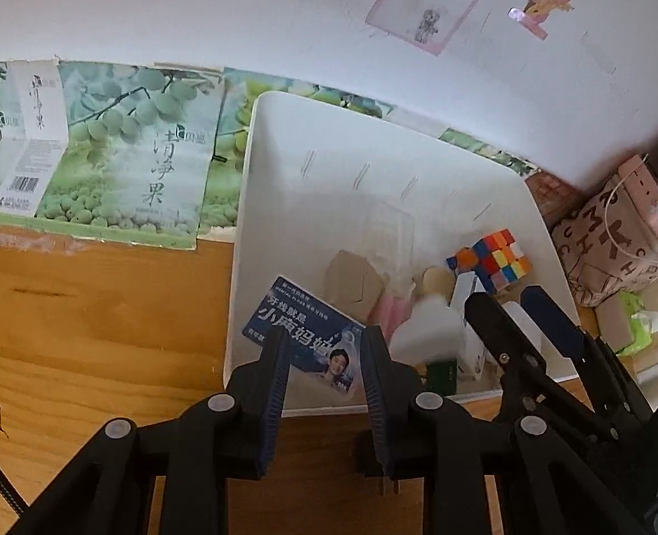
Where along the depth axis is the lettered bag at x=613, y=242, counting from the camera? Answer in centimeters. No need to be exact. Estimated at 37 cm.
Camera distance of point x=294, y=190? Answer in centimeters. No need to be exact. Somewhere near 33 cm.
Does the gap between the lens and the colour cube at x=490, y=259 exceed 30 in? nope
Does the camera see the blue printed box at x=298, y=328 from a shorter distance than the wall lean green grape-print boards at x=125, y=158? yep
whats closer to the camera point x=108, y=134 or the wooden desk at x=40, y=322 That's the wooden desk at x=40, y=322.
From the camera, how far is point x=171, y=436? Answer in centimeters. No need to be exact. Roughly 7 cm.
